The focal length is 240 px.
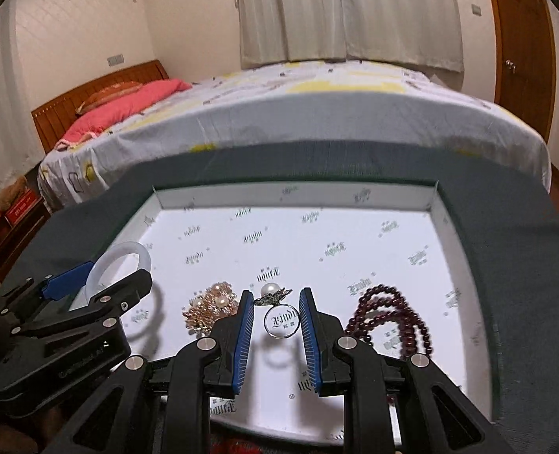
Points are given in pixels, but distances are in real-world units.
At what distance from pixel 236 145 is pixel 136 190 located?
227 mm

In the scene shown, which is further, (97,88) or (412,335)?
(97,88)

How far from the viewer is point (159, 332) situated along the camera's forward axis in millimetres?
160

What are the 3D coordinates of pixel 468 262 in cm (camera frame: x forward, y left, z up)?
(13.1, -13.5, -2.4)

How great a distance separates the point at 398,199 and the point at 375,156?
0.164 meters

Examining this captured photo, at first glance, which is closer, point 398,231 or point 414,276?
point 414,276

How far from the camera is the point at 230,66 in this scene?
1641 mm

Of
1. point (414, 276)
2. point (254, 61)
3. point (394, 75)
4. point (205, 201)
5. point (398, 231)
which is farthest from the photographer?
point (254, 61)

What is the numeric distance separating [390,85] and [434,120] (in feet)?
0.488

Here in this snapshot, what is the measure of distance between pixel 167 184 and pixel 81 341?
24.0cm

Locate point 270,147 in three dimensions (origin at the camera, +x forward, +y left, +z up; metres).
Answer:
(0.434, 0.016, 0.150)

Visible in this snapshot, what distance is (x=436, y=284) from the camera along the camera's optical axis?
15.4cm

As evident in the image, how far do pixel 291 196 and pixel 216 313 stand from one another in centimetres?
13.8

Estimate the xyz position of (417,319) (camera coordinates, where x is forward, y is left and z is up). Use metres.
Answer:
(0.125, -0.086, -0.056)

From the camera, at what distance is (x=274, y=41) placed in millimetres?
1396

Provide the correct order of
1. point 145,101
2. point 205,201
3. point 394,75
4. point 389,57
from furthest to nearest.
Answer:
point 389,57, point 145,101, point 394,75, point 205,201

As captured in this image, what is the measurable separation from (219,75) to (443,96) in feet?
6.154

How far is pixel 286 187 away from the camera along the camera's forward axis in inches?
9.48

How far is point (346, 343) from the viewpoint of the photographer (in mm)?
76

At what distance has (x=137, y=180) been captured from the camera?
1.446 ft

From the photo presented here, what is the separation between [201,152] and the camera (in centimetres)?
49.6

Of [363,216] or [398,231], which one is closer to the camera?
[398,231]

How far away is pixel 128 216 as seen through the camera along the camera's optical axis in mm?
242
